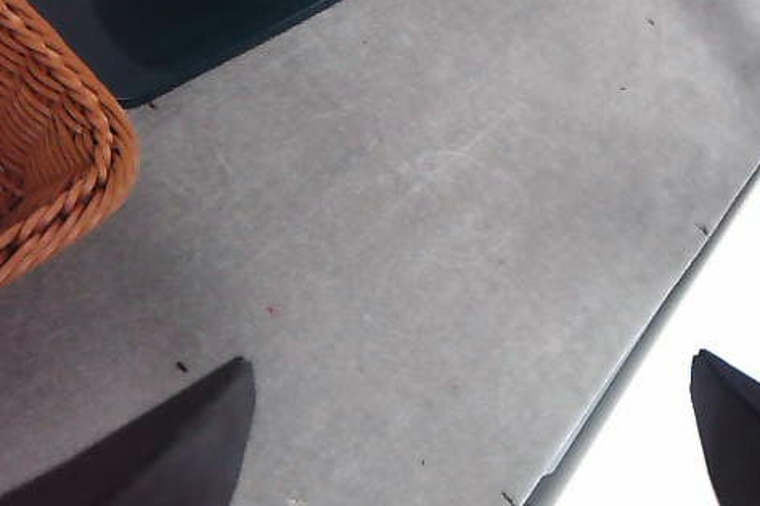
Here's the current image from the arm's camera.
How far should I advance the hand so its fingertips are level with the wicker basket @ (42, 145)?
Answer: 6.4 in.
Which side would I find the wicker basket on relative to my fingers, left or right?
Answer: Left.
